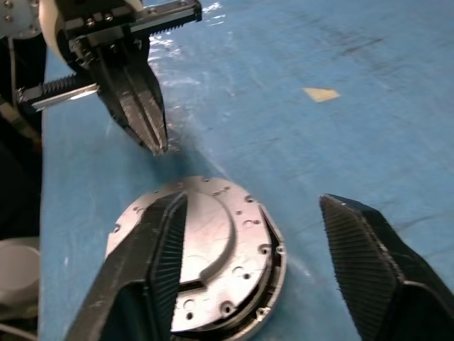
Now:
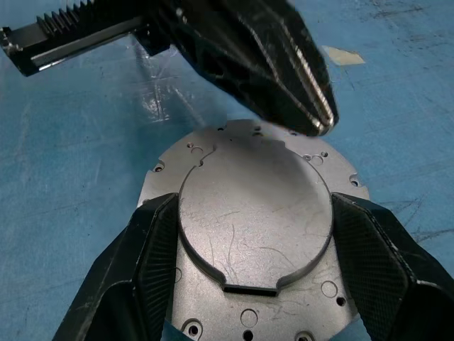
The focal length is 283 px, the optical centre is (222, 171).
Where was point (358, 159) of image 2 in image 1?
[342, 176]
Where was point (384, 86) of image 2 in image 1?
[357, 112]
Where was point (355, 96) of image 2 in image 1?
[334, 125]
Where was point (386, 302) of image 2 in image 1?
on the gripper
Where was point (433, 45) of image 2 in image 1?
[393, 70]
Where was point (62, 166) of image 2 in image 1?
hidden
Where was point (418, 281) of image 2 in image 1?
on the gripper
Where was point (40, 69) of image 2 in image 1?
moved
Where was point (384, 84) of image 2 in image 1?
[357, 111]
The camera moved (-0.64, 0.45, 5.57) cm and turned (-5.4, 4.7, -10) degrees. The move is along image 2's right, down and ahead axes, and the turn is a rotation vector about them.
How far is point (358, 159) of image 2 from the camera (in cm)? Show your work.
In image 1: (342, 176)
Lens distortion: small
Corrected for the turn = (342, 176) rotated by (5.4, -4.7, 10) degrees = (315, 168)
Disparity in x = 315 - 358 = -43 px
Pixels from centre = 315 - 222 = 93 px
Depth = (focal length × move right - pixels from centre × move ahead) / disparity = (283 × (-0.64) - 93 × 5.57) / (-43) = (-181.12 - 518.01) / (-43) = -699.13 / (-43) = 16.3 cm
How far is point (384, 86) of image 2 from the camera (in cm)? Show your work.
In image 1: (357, 112)
Lens distortion: small
Corrected for the turn = (357, 112) rotated by (5.4, -4.7, 10) degrees = (342, 109)
Disparity in x = 342 - 384 = -42 px
Pixels from centre = 342 - 222 = 120 px
Depth = (focal length × move right - pixels from centre × move ahead) / disparity = (283 × (-0.64) - 120 × 5.57) / (-42) = (-181.12 - 668.4) / (-42) = -849.52 / (-42) = 20.2 cm
